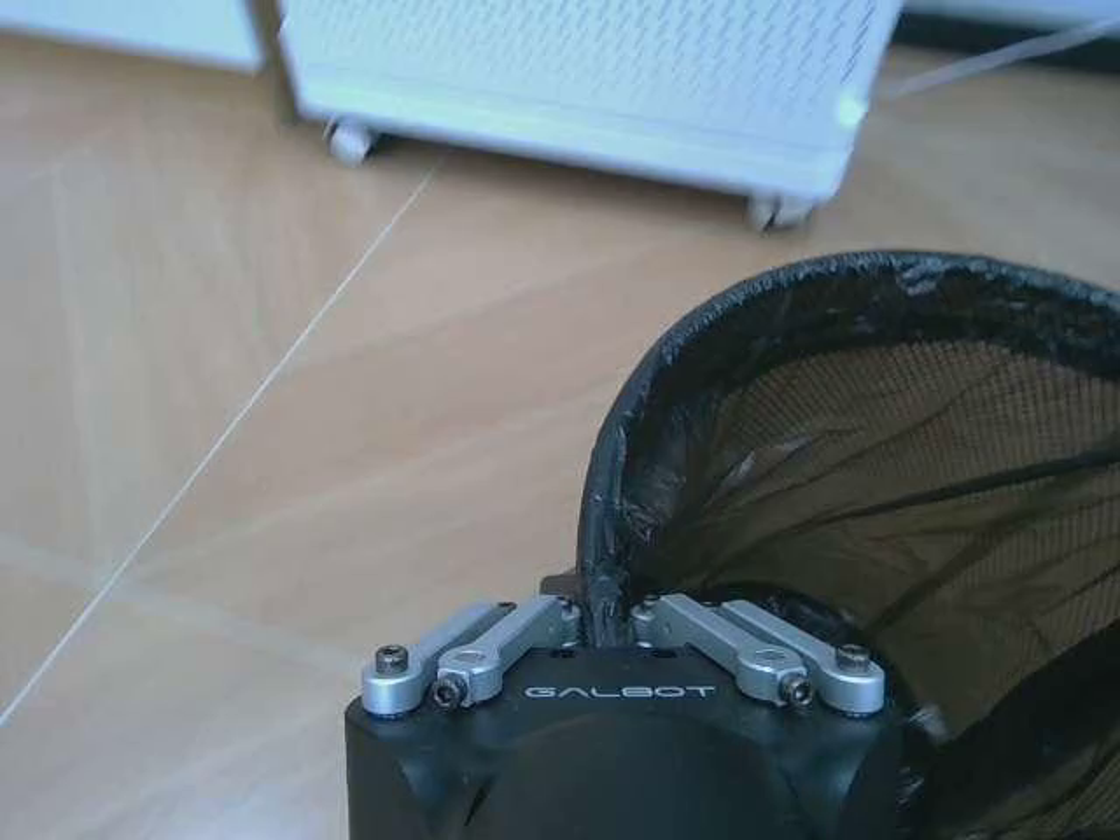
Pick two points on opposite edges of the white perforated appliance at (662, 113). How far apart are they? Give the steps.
Physical size ≈ 55.2 cm
Edge pixels: (303, 113), (863, 113)
Size in pixels = 863 − 303 = 560 px
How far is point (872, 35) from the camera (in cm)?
52.4
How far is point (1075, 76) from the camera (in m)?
0.92
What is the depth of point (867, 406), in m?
0.24
